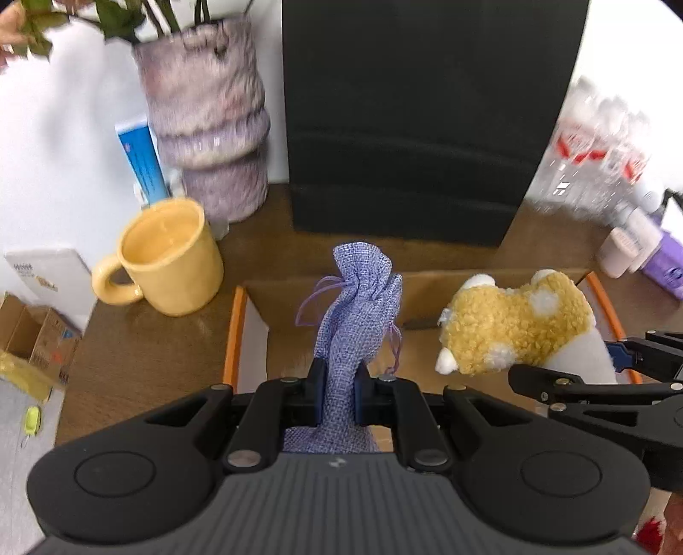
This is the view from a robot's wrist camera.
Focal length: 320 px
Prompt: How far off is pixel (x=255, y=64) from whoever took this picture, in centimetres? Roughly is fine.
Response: 25 centimetres

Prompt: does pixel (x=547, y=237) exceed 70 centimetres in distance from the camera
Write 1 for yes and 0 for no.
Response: 0

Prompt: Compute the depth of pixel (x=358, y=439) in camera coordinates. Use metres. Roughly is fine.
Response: 0.12 metres

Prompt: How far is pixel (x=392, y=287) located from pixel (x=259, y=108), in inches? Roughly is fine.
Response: 10 inches

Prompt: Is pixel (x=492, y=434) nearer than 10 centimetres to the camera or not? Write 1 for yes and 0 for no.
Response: 1

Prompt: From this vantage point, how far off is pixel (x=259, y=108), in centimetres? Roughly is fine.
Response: 29 centimetres

